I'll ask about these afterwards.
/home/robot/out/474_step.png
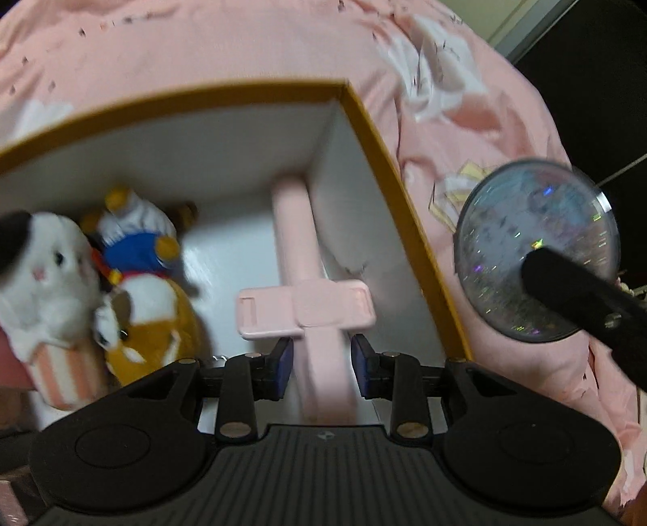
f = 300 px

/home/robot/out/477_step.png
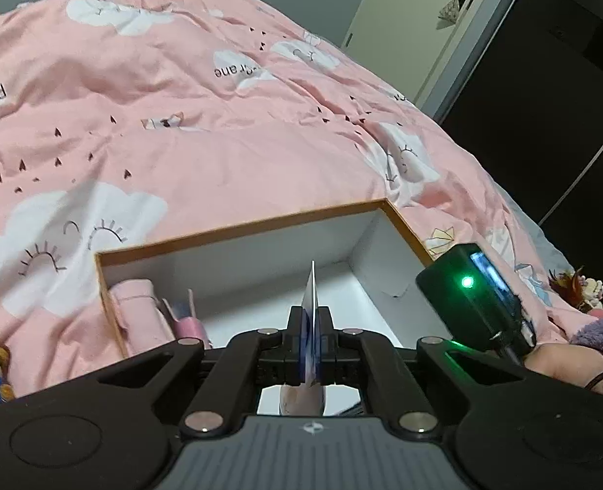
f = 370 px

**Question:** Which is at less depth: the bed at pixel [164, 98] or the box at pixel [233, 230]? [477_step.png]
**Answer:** The box is the nearer one.

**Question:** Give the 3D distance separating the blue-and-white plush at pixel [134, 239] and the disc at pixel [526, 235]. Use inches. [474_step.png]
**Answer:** Estimated: 7.4 inches.

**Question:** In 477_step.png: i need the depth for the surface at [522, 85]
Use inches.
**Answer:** It's 62.2 inches away.

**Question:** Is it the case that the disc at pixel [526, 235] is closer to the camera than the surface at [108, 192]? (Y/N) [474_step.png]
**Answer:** Y.

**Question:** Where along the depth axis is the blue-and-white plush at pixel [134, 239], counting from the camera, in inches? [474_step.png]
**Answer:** Roughly 5.6 inches.

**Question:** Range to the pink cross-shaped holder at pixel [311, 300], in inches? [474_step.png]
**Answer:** That's 5.5 inches.

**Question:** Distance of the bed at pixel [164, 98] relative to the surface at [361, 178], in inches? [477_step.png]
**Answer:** Just about 14.5 inches.

